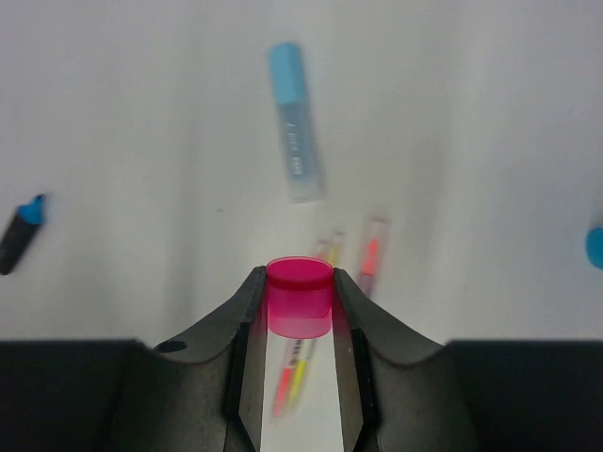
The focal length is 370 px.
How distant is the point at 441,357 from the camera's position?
0.04m

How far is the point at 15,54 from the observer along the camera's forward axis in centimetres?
36.6

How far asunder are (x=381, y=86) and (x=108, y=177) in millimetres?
255

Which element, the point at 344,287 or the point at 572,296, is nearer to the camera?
the point at 344,287

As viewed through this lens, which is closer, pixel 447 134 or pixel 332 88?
pixel 447 134

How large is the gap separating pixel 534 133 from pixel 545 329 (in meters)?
0.13

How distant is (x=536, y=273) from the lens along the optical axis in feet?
0.80

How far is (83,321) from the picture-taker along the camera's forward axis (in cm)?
35.9

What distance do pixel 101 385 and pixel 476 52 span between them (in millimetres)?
288

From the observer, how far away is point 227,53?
30.1cm

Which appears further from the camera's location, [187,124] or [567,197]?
[187,124]

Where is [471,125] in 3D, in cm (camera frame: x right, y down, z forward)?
(11.4, -7.2, 25.2)

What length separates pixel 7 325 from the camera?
1.278 feet

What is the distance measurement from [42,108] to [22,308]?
0.21m

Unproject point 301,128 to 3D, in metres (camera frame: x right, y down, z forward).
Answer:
(-0.003, -0.077, 0.278)

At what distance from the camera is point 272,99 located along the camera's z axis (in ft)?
0.96

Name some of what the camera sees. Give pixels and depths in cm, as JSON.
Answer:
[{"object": "bright pink pen cap", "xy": [300, 299], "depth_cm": 13.5}]

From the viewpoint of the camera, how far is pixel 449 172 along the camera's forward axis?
0.844 ft
